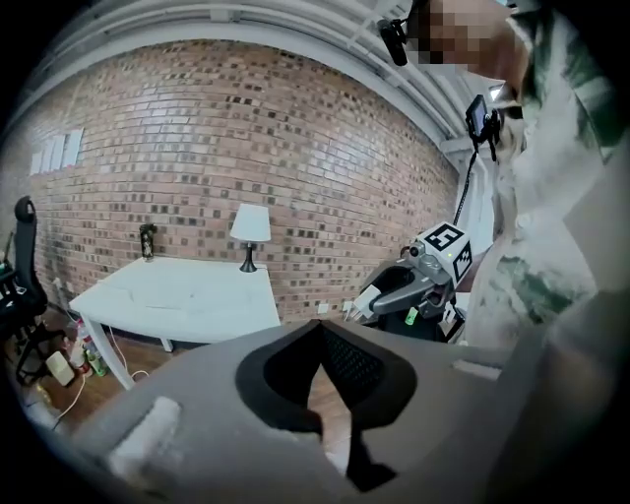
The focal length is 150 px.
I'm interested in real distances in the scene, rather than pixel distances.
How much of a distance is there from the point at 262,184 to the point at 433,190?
6.306 ft

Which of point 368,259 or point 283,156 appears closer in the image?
point 283,156

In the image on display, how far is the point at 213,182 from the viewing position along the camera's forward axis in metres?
0.687

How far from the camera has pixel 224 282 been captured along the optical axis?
0.599m

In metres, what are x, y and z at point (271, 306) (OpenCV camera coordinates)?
(-0.163, 0.208, 0.505)

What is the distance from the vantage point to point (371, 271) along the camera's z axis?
1.308m

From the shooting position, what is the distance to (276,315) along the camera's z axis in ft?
1.516

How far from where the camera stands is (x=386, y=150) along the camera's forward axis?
42.41 inches

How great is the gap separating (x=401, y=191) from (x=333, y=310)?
1.270 metres

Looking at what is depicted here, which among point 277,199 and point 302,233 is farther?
point 302,233

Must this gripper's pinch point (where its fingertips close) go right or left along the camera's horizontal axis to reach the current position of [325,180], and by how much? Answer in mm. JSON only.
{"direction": "right", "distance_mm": 54}

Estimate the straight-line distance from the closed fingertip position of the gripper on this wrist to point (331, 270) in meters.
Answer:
1.030

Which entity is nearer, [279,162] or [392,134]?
[279,162]

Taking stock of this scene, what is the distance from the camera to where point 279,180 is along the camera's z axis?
0.830 metres

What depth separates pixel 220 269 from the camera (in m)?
0.706

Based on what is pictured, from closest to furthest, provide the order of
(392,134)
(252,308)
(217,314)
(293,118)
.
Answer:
(217,314)
(252,308)
(293,118)
(392,134)

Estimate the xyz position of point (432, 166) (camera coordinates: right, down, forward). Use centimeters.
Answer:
(142.2, -101.1, 139.5)

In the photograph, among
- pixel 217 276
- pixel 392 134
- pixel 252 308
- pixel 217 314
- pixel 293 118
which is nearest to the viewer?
pixel 217 314

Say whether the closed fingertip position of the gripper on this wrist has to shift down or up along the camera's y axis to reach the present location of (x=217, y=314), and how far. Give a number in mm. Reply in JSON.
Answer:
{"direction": "down", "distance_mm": 152}

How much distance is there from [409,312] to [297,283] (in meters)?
0.890

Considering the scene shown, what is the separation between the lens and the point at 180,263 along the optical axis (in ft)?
2.120

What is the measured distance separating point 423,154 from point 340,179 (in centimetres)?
124.4

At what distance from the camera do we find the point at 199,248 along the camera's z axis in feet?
2.416

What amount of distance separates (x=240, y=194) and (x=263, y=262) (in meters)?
0.433

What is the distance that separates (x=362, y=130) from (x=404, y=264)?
121.6cm

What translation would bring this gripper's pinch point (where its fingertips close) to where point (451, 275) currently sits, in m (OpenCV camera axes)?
(0.197, -0.014, 0.068)

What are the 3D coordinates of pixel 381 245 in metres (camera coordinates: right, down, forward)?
(0.595, -0.035, 1.285)
